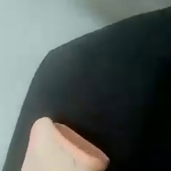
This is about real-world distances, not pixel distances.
Straight-line distance, pixel (19, 15) to pixel (134, 42): 377 millimeters.
Pixel (104, 17) has a depth from the camera of 553 millimeters.
Comparing how far pixel (134, 42) and pixel (52, 15) are from the camera, the nearer is pixel (134, 42).
Measured from the camera, pixel (5, 55) is 405 millimeters away.
